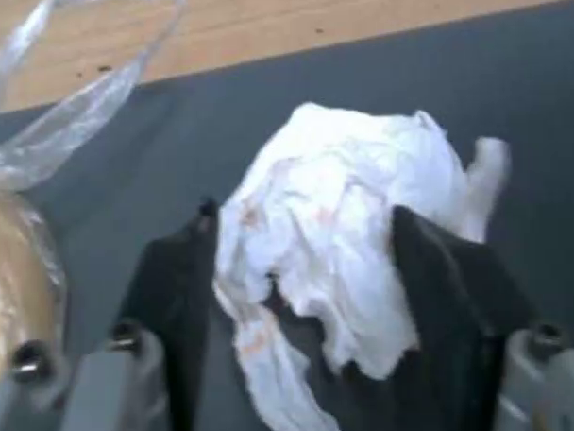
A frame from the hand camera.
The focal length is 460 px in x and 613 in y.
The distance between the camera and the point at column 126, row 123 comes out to 7.6 inches.
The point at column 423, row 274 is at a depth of 4.3 inches.
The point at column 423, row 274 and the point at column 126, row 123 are 5.4 inches apart.
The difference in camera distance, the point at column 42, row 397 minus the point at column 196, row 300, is -1.1 inches.
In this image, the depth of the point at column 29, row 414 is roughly 2.8 inches.
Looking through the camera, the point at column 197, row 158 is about 6.8 inches away.
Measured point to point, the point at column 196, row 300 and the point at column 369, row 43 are 5.0 inches apart.
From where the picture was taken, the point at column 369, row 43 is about 7.7 inches away.
